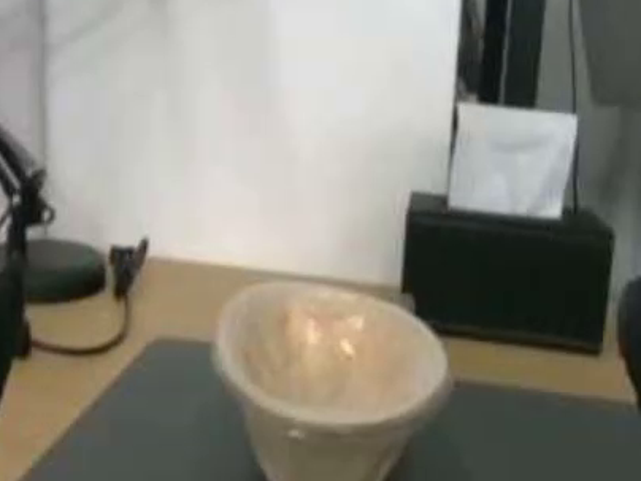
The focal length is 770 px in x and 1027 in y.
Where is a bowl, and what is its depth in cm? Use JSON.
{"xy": [337, 372], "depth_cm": 57.1}
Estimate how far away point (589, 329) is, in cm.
74.7
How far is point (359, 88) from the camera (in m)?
0.922
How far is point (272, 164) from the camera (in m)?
0.959
